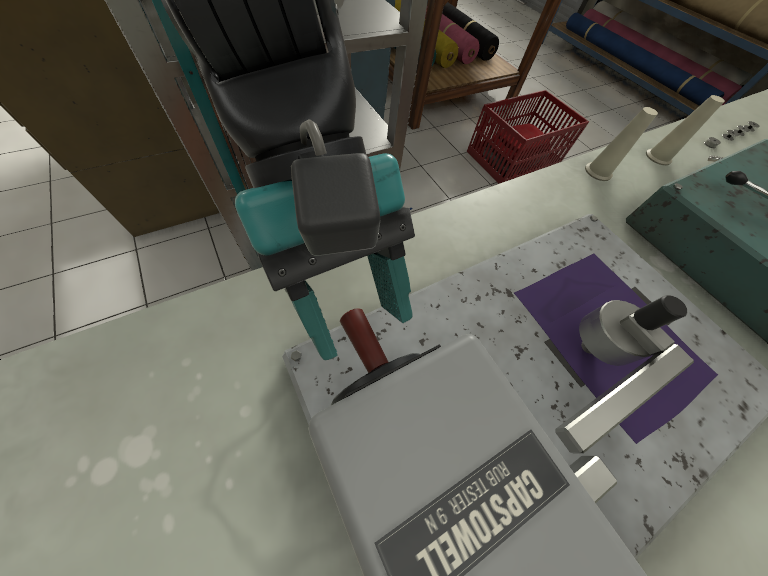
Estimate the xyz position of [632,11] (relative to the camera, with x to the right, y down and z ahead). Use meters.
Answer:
(2.326, -2.588, 2.755)

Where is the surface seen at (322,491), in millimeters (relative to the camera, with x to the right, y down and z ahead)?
(-59, 195, 282)

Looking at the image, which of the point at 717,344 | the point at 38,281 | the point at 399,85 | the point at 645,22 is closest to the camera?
the point at 717,344

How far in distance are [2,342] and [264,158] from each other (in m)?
1.66

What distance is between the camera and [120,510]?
26.2cm

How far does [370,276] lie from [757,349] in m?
0.54

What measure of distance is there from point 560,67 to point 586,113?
29.43 inches

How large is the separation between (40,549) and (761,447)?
2.395 ft

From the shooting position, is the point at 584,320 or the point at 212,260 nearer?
the point at 584,320

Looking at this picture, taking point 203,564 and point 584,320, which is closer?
point 203,564

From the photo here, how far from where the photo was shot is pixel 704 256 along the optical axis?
0.43 m

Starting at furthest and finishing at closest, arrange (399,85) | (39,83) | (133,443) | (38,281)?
(38,281)
(39,83)
(399,85)
(133,443)

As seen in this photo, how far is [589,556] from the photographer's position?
140 mm

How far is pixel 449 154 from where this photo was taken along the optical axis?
1900 millimetres

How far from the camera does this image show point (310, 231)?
0.08 metres

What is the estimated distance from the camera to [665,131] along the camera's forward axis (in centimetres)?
68.0

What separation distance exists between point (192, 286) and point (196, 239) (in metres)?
0.26

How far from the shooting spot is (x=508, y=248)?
45.8cm

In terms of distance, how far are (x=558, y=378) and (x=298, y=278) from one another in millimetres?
317

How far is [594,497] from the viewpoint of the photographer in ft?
0.67

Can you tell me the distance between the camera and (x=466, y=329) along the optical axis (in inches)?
13.95

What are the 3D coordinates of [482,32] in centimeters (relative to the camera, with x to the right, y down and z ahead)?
(68.2, -176.9, 203.8)
